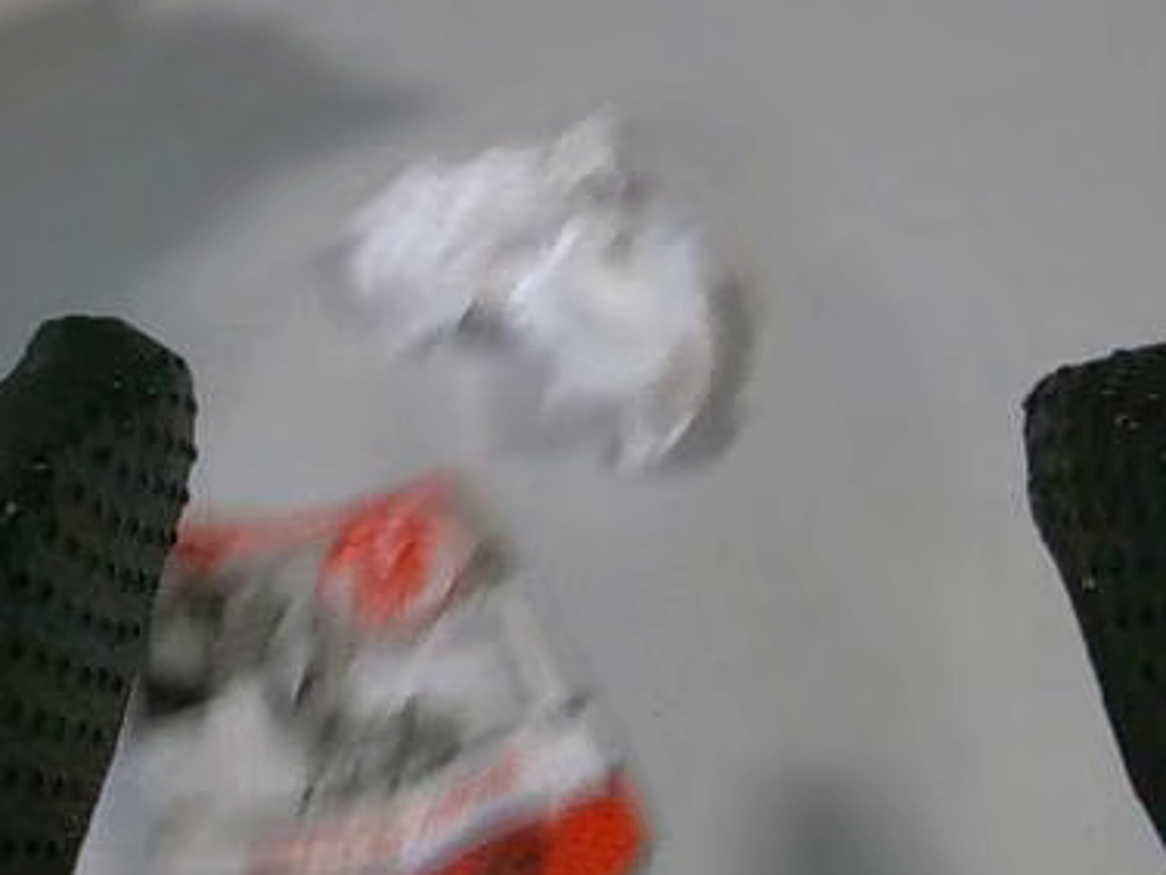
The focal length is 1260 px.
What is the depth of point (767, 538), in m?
0.212
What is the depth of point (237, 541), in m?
0.216
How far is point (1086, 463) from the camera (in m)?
0.090
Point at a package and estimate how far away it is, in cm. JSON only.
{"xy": [401, 839], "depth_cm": 17.3}
